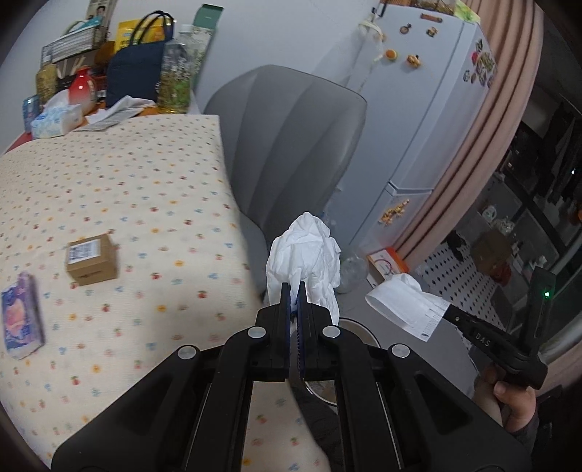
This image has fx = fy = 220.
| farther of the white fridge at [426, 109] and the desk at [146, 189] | the white fridge |
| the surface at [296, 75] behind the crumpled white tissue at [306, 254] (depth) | 40 cm |
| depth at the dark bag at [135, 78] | 36 cm |
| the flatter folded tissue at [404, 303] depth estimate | 23 cm |
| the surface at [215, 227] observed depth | 23 cm |
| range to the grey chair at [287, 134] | 56 cm |
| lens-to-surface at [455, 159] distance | 93 cm |
